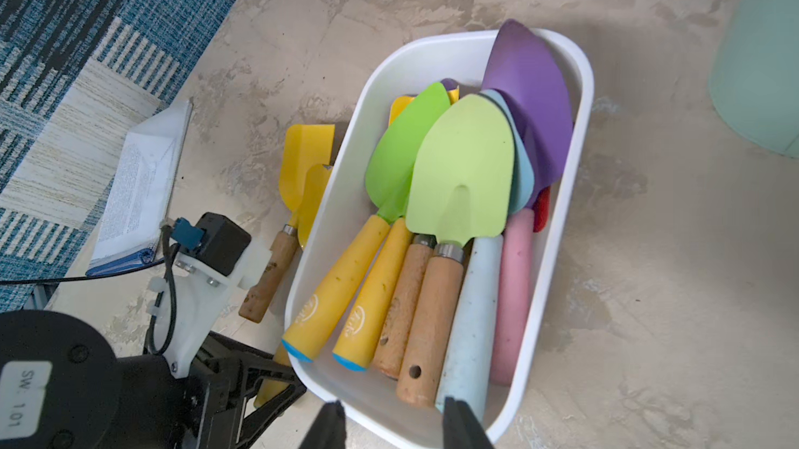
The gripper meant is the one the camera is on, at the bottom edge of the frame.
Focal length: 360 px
delta to the white storage box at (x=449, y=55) (gripper frame) ... 4.2 cm to the right, 6.7 cm up and 23.6 cm forward
